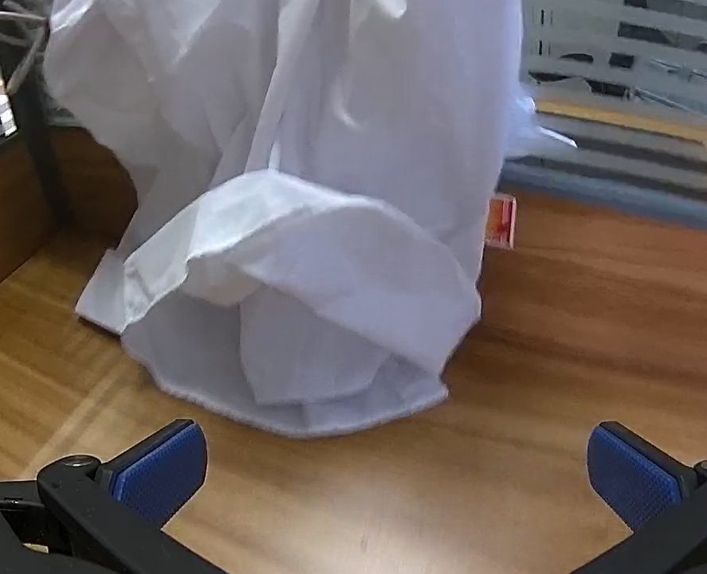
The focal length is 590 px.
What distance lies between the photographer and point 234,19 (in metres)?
0.356

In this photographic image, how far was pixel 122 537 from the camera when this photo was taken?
0.219 ft

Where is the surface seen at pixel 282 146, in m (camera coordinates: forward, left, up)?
(0.362, 0.045, 0.088)

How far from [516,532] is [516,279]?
19.9 centimetres

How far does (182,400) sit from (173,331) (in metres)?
0.052

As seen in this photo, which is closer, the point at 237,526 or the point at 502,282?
the point at 237,526

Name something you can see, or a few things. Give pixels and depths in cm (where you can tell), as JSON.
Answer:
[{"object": "desk", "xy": [693, 404], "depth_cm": 38.8}, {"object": "hem", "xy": [333, 411], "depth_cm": 40.8}, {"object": "white shirt", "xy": [293, 108]}]

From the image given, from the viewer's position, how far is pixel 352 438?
15.50 inches

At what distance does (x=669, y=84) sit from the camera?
32.5 centimetres

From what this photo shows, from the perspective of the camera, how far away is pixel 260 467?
0.378 metres

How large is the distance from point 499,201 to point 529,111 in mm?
71

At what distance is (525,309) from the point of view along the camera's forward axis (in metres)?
0.456

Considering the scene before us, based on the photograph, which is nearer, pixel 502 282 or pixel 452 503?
pixel 452 503

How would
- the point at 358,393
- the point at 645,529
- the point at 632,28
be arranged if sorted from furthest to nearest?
the point at 358,393 → the point at 632,28 → the point at 645,529

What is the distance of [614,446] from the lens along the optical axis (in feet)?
0.346

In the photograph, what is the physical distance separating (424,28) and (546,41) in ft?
0.330

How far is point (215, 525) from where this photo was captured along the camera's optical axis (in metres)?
0.344

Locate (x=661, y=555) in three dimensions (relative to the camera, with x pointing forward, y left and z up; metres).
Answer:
(0.059, -0.037, -0.033)
